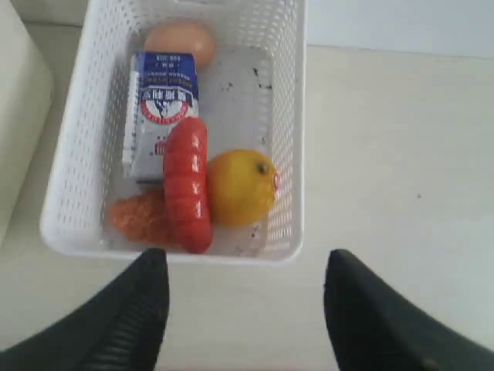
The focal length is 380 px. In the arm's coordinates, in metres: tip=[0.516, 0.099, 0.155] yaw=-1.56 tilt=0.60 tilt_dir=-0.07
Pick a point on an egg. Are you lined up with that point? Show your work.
Egg: at (179, 40)
Going straight down, the gripper lands at: (230, 269)
Gap right in the image ≈ -0.045 m
Gap up in the image ≈ 0.174 m
Image right, in the arm's axes = (cos(yaw), sin(yaw)) = (cos(-1.56), sin(-1.56)) = (0.011, -1.000)
Image up, in the arm's axes = (-sin(yaw), cos(yaw)) = (1.000, 0.011)
Move = gap right * image right + gap up * image up = -0.045 * (0.011, -1.000) + 0.174 * (1.000, 0.011) = (0.174, 0.047) m
Target = tip + move = (0.516, 0.099) + (0.174, 0.047) = (0.690, 0.146) m
Distance to move = sqrt(0.174^2 + 0.047^2) = 0.180 m
Lined up (within 0.02 m)? 0.180 >= 0.02, so no
